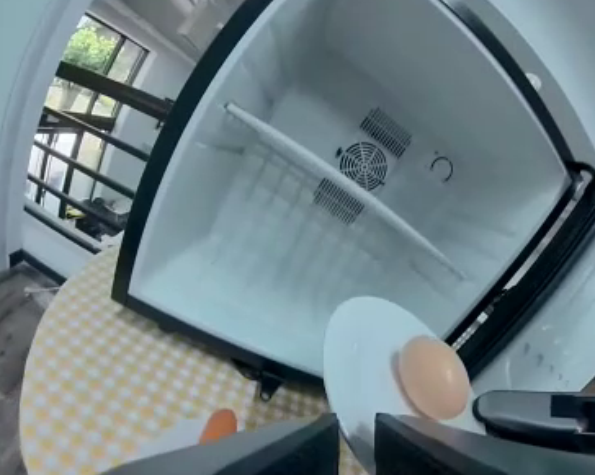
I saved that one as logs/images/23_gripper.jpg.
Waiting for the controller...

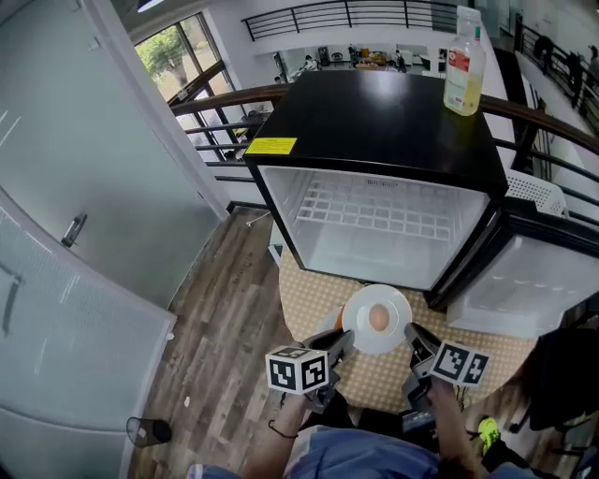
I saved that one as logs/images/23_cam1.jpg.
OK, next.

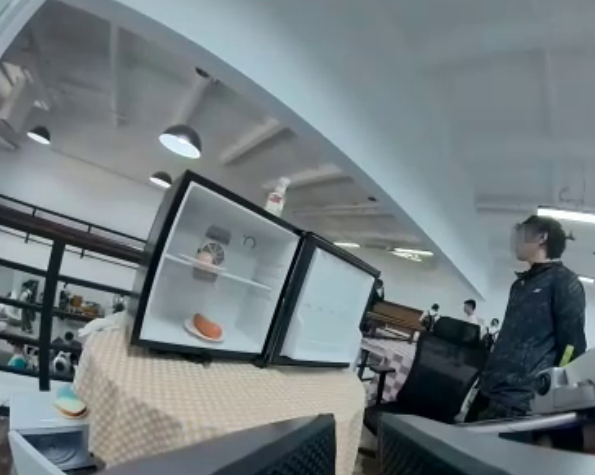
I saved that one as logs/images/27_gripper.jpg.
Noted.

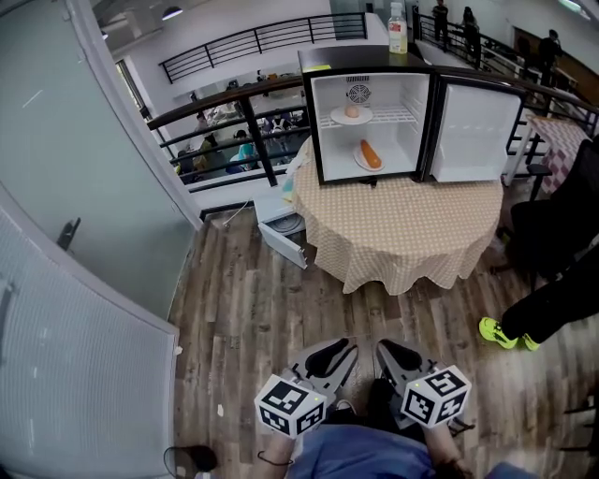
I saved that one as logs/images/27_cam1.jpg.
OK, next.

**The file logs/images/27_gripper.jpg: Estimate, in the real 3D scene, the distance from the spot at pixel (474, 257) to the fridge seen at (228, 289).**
478.8 cm

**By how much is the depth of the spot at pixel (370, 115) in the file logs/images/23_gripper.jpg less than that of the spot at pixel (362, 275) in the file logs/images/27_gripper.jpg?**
58.0 cm

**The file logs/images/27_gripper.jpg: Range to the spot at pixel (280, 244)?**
91.3 cm

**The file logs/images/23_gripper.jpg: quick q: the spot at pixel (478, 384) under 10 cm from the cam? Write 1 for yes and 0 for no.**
0

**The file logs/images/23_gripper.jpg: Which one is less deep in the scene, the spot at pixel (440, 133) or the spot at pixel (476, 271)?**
the spot at pixel (476, 271)

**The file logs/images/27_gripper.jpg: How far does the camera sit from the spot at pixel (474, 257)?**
401.3 cm

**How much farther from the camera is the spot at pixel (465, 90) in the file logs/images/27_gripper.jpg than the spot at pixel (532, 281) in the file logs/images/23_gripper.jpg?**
205.5 cm

